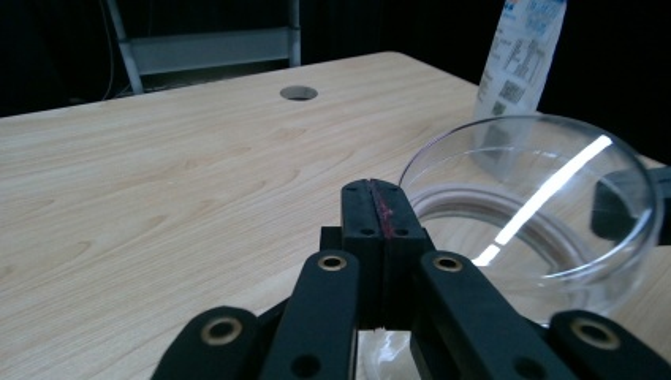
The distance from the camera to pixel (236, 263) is 230 millimeters.
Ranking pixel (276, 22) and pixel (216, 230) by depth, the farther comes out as pixel (276, 22).
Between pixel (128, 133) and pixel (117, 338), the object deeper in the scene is pixel (128, 133).
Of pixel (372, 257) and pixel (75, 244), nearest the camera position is pixel (372, 257).
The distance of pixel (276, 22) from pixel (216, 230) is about 1632 millimeters.
